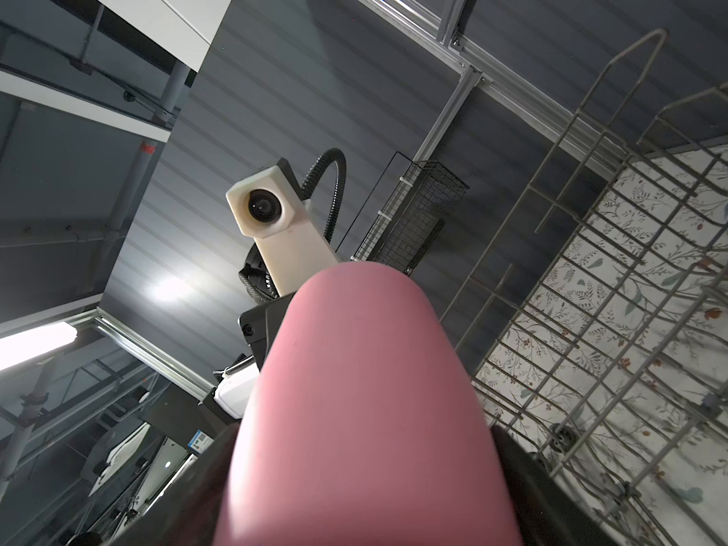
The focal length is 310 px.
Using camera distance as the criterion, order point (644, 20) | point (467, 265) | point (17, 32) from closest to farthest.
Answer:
point (644, 20), point (467, 265), point (17, 32)

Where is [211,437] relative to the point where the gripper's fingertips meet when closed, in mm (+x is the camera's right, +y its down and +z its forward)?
(-457, 414, 839)

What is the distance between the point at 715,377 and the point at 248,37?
969 millimetres

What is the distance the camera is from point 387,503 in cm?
6.2

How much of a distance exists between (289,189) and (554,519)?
169 millimetres

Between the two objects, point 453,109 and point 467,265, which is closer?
point 453,109

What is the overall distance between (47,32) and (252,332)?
8.789 ft

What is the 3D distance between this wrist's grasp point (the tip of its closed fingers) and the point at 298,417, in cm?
2.9

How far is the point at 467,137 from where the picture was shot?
2.346 feet

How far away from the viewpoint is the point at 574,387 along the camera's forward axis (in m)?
0.460

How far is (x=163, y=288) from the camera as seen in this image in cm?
83.6

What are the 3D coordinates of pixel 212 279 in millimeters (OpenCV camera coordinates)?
(-404, 14, 820)

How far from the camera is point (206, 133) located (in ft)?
2.477

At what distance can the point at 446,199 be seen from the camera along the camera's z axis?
2.356 feet

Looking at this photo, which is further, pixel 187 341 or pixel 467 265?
pixel 187 341

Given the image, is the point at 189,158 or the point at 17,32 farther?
the point at 17,32

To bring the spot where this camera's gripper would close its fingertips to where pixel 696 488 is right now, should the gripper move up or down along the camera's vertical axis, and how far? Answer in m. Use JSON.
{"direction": "down", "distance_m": 0.135}

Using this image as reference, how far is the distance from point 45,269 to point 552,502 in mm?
3441

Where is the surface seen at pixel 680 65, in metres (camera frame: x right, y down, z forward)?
(0.449, -0.276, 0.425)

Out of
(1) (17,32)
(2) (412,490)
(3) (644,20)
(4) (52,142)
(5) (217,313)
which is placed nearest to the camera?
(2) (412,490)

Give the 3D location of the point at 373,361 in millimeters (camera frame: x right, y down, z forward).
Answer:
(3, 23, 87)

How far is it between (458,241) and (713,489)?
552 mm

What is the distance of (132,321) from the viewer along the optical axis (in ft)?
2.823

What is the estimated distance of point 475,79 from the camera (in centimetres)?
67.4

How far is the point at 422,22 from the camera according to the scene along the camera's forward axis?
658mm

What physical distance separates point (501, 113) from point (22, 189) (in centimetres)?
317.3

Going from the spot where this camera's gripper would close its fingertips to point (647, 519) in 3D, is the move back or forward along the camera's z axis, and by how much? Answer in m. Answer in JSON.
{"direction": "forward", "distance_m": 0.207}
